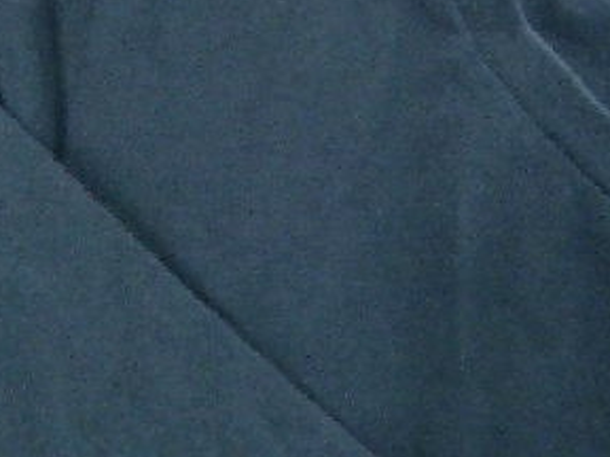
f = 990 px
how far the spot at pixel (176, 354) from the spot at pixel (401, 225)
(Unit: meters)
0.066

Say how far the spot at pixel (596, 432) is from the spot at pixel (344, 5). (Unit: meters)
0.127

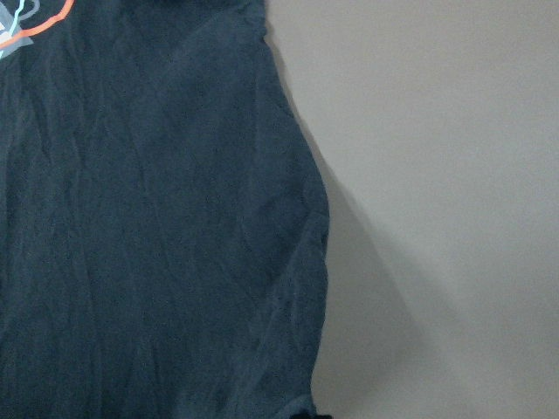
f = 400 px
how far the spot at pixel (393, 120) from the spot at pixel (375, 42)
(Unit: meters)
0.065

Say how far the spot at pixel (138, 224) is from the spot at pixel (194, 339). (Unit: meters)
0.096

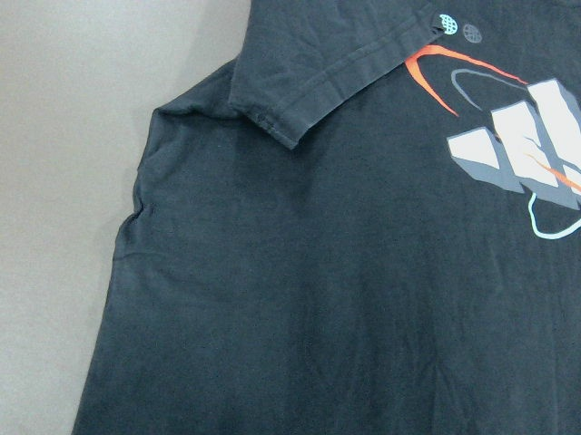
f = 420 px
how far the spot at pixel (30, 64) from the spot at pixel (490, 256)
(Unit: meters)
0.293

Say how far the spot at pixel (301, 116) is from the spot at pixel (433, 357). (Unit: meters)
0.152

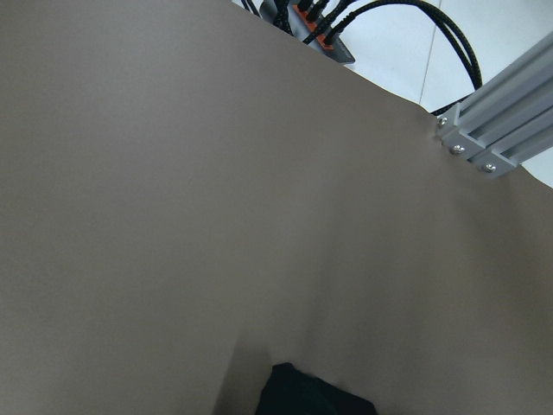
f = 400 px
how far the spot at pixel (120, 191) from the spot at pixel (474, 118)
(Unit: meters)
0.264

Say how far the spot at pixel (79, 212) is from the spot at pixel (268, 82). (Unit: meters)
0.165

